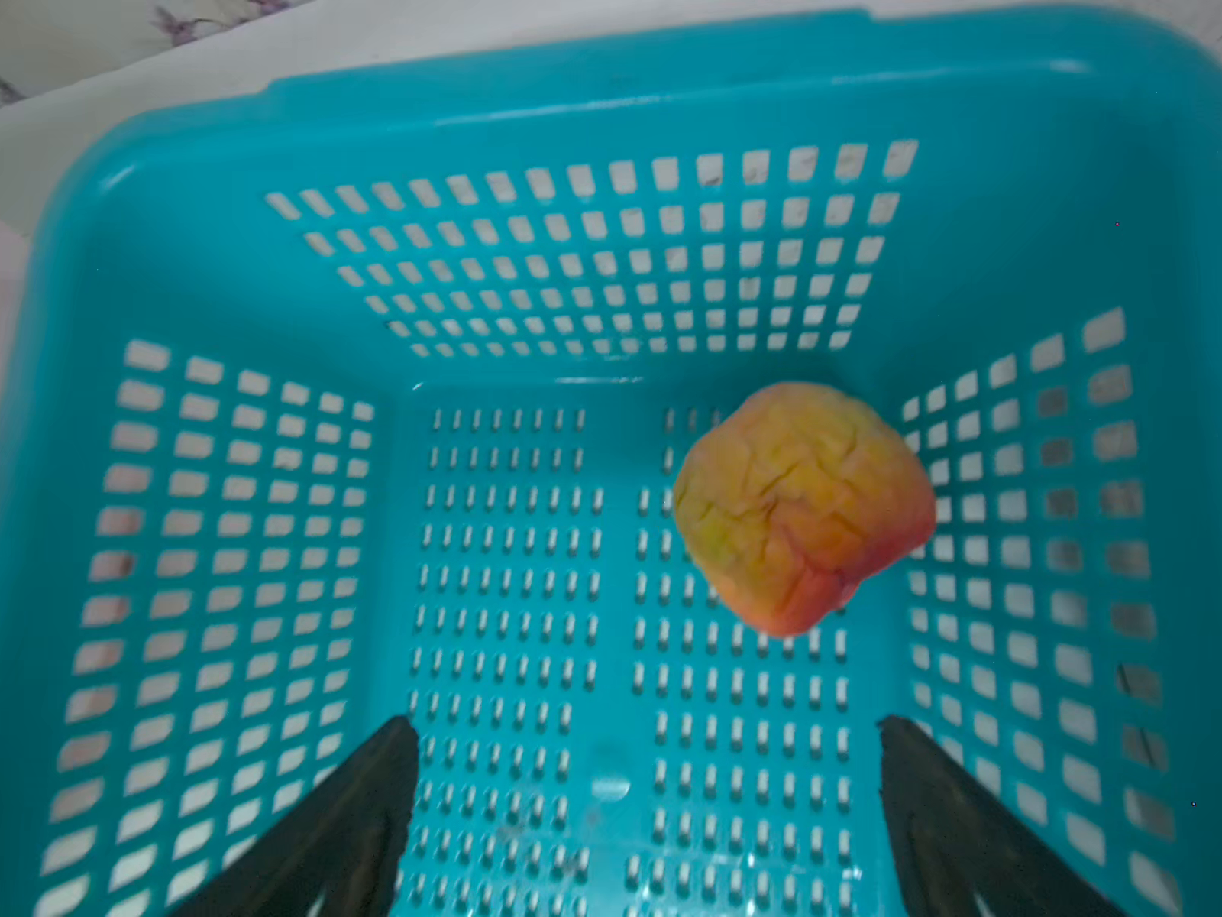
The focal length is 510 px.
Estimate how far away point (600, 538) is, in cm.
20.2
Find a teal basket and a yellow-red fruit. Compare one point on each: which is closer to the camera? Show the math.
Teal basket: pixel (402, 310), depth ≈ 18.1 cm
Yellow-red fruit: pixel (805, 498), depth ≈ 13.0 cm
Depths: 13.0 < 18.1
Answer: yellow-red fruit
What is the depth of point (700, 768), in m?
0.183
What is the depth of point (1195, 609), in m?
0.086
